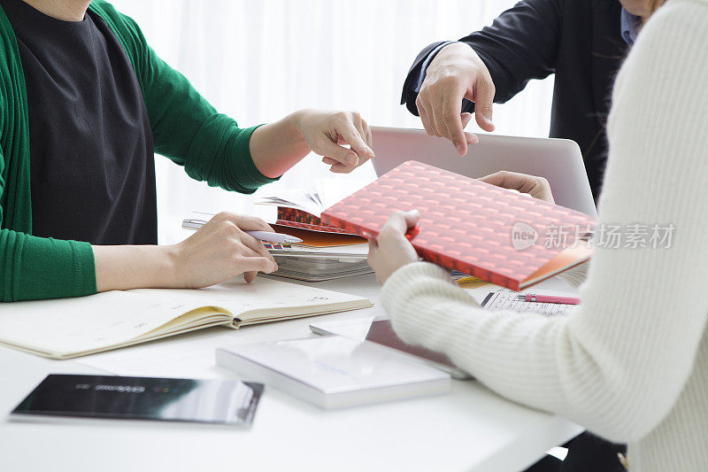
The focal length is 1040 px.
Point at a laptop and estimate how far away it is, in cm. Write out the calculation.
Position in the image: (492, 160)
Edges: (373, 141), (586, 174)
Apparent size = √((586 − 373)² + (174 − 141)²) = 216 px
Actual size ≈ 26.1 cm
Distance = focal length × actual size ÷ apparent size = 1040 × 26.1 ÷ 216 = 125.7 cm
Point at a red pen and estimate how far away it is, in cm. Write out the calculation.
Position in the image: (549, 298)
Edges: (519, 297), (580, 301)
Apparent size = √((580 − 519)² + (301 − 297)²) = 61 px
Actual size ≈ 6.4 cm
Distance = focal length × actual size ÷ apparent size = 1040 × 6.4 ÷ 61 = 109.1 cm
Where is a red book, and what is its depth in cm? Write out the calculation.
Position in the image: (470, 225)
Edges: (327, 209), (589, 251)
Apparent size = √((589 − 327)² + (251 − 209)²) = 265 px
Actual size ≈ 24.1 cm
Distance = focal length × actual size ÷ apparent size = 1040 × 24.1 ÷ 265 = 94.6 cm
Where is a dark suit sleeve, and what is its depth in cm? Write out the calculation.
Position in the image: (413, 78)
Edges: (406, 107), (433, 42)
Apparent size = √((433 − 406)² + (107 − 42)²) = 70 px
Actual size ≈ 9.6 cm
Distance = focal length × actual size ÷ apparent size = 1040 × 9.6 ÷ 70 = 142.6 cm
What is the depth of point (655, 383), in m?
0.746
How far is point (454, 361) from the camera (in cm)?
83.3
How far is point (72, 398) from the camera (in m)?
0.775
